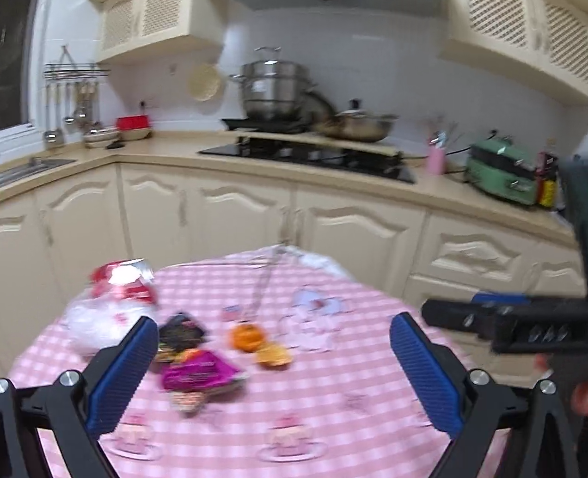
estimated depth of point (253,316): 0.364 metres
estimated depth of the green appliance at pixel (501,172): 0.736 metres
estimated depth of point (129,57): 1.219 metres
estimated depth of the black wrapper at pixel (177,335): 0.296 metres
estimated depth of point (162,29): 0.994 metres
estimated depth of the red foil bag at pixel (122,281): 0.332 metres
